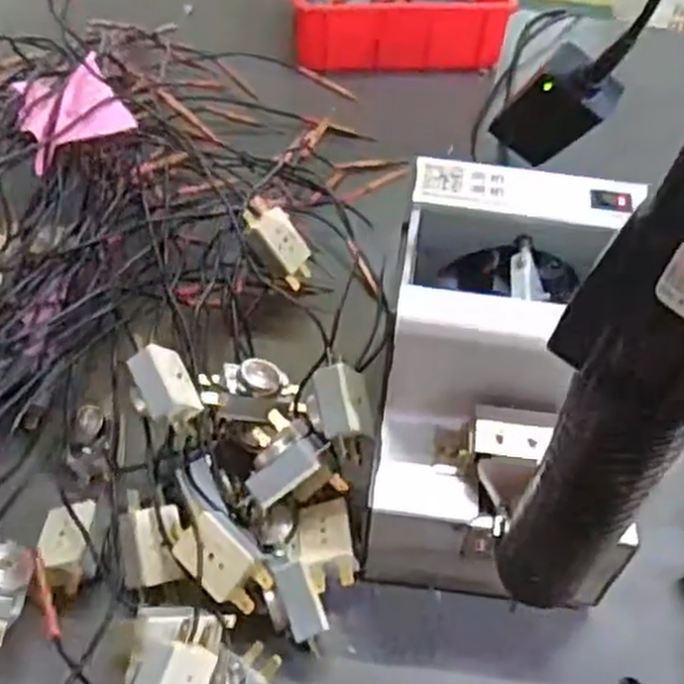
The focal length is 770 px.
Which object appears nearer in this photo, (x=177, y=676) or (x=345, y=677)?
(x=177, y=676)

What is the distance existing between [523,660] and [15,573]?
10.07 inches

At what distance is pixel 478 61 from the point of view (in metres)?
0.71

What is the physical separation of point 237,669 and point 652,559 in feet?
0.78

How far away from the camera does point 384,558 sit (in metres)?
0.39

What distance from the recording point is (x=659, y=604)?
40.0cm

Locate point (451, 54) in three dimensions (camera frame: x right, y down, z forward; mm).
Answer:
(100, -260, 708)

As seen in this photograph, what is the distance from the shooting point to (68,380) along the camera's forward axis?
43.9 cm

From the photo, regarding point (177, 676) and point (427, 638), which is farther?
point (427, 638)

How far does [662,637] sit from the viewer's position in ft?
1.27

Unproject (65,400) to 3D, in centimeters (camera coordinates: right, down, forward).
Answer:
(-15.5, 3.4, 43.6)

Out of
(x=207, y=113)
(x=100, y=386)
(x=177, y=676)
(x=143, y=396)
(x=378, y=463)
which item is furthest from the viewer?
(x=207, y=113)

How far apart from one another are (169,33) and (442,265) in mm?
403

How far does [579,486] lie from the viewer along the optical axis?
233 mm

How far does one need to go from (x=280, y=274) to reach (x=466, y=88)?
343 millimetres

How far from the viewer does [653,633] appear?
0.39 metres

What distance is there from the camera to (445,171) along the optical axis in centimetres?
40.2

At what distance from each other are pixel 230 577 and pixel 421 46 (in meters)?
0.52

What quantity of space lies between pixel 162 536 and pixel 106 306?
0.474 ft

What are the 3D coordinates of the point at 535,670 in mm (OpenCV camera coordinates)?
(100, 170, 383)

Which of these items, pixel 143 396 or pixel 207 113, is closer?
pixel 143 396

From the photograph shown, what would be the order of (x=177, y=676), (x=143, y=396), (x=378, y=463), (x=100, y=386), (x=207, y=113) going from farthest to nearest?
(x=207, y=113) > (x=100, y=386) > (x=143, y=396) > (x=378, y=463) > (x=177, y=676)

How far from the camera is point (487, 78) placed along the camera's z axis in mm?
726
